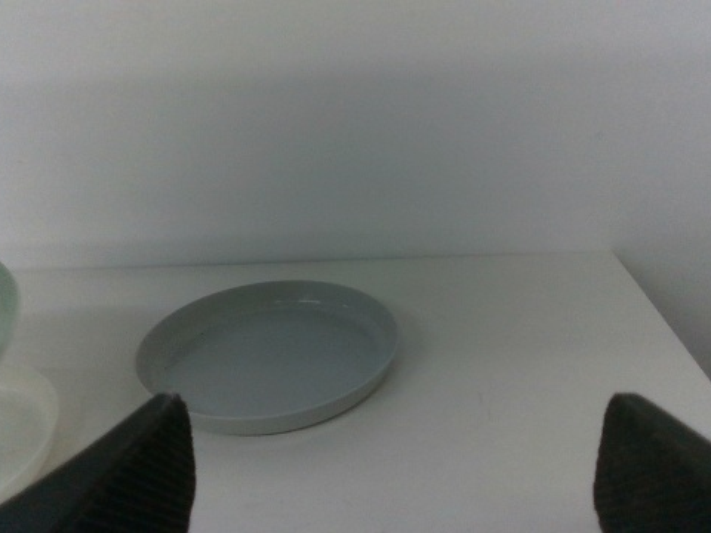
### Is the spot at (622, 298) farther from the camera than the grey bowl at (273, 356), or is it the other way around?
spot at (622, 298)

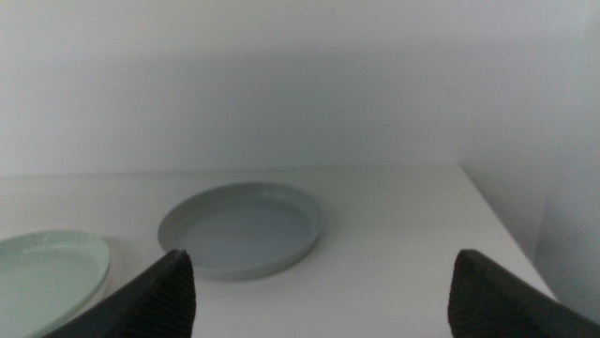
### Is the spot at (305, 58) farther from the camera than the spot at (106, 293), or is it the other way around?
spot at (305, 58)

